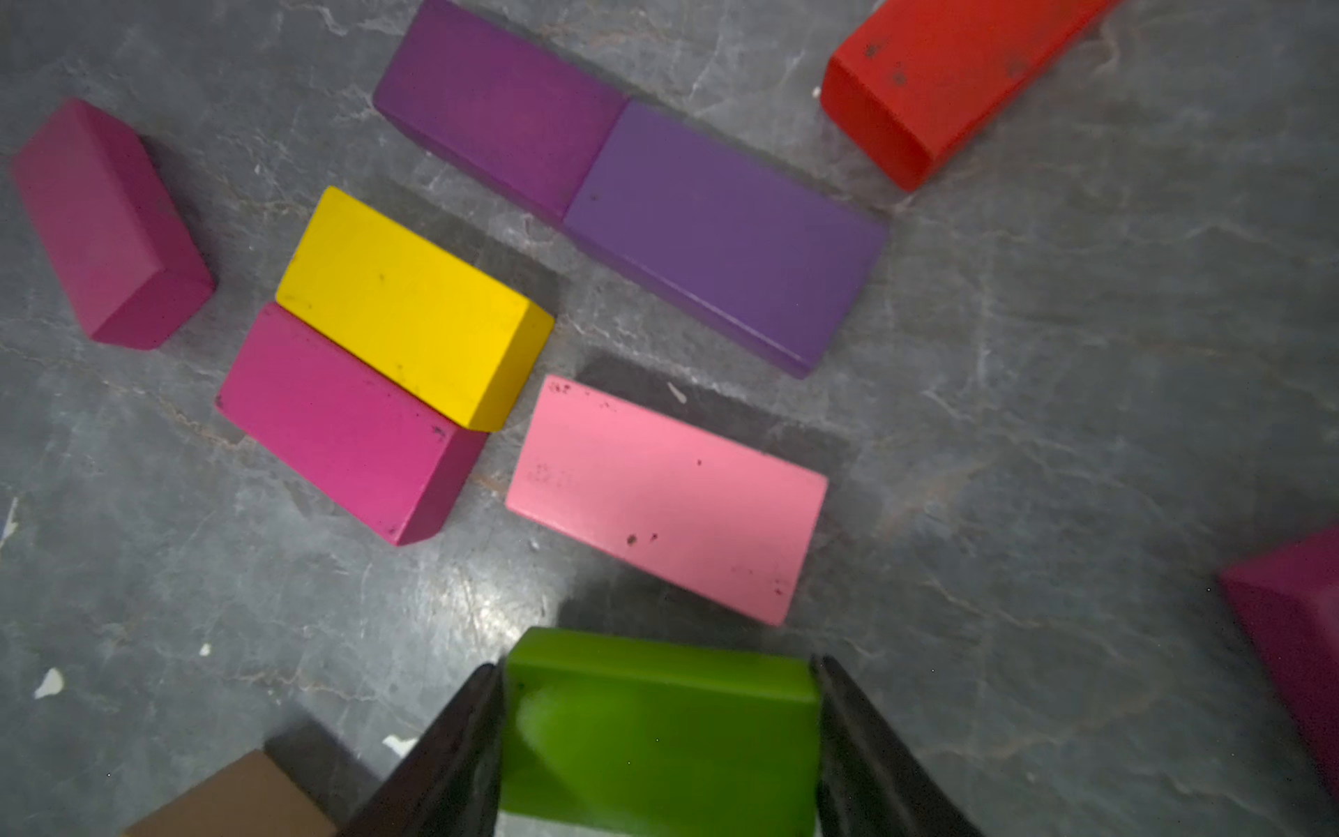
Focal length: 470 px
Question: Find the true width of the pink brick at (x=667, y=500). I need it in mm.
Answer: 28 millimetres.

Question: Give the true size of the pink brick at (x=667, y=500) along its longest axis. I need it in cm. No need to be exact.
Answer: 6 centimetres.

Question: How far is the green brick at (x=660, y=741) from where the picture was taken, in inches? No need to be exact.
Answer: 3 inches.

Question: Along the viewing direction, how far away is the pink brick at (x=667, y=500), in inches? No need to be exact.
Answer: 4 inches.

